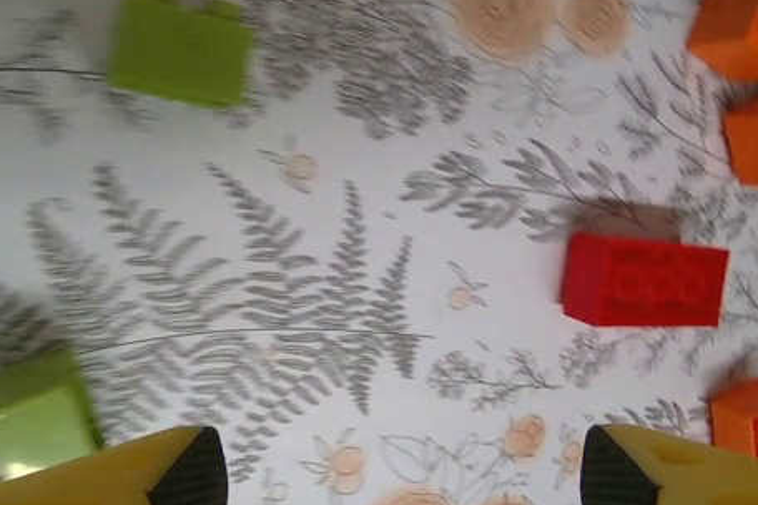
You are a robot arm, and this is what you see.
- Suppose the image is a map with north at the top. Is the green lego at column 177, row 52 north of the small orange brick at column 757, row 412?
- yes
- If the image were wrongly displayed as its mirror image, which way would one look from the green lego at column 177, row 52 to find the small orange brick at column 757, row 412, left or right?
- left
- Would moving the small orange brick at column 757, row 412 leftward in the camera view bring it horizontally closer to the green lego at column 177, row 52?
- yes
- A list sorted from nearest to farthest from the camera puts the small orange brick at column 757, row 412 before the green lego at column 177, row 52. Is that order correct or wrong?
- wrong
